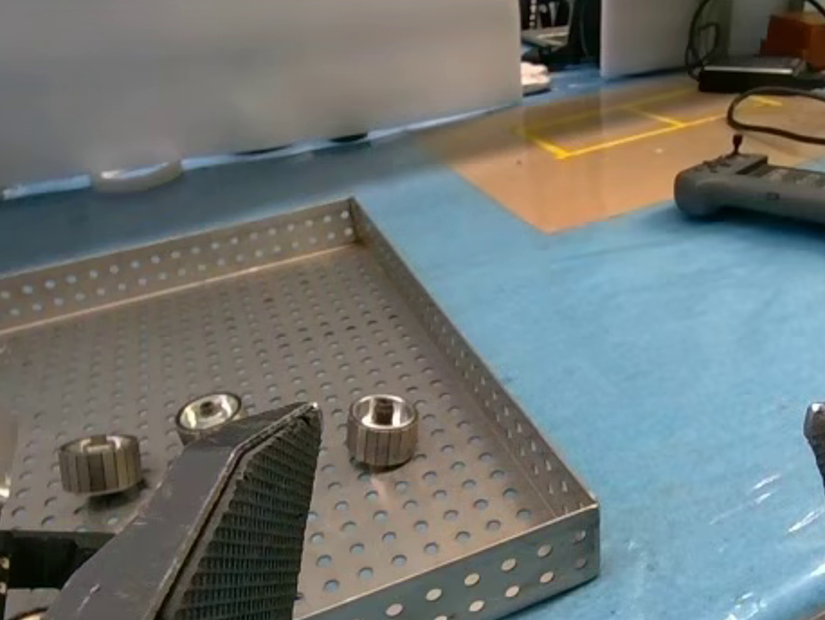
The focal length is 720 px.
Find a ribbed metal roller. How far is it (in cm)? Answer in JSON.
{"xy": [99, 464], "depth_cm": 34.6}
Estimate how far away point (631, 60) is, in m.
0.986
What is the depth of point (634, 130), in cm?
78.8
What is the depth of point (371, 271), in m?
0.554
